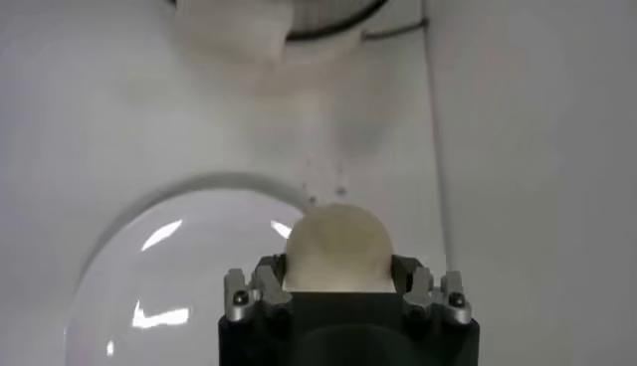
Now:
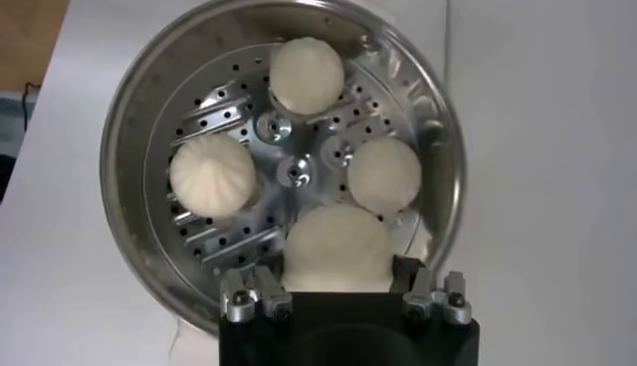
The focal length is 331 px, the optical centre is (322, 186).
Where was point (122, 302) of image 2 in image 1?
[114, 88]
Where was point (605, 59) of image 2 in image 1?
out of view
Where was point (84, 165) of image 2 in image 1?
out of view
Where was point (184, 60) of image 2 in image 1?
out of view
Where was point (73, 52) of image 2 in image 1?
out of view
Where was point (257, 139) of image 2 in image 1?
out of view
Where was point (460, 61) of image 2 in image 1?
out of view
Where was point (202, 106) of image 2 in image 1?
out of view
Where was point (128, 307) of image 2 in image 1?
[122, 92]
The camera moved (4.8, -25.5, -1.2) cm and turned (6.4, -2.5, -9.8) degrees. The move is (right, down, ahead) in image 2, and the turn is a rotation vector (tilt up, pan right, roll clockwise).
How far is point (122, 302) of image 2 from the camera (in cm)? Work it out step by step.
Match in image 1: (114, 88)
Lens distortion: small
Corrected for the turn = (114, 88) rotated by (-6.4, 2.5, 9.8) degrees = (155, 98)
Shift in y = 98 − 302 = -204 px
Pixels from centre = 98 − 186 = -88 px
Depth = (focal length × move down − pixels from centre × move ahead) / shift = (331 × (-25.5) − (-88) × (-1.2)) / (-204) = (-8440.5 − 105.6) / (-204) = -8546.1 / (-204) = 41.9 cm
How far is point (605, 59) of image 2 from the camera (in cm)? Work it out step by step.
Match in image 1: out of view, so can't triangulate
Estimated depth ≈ 64.5 cm
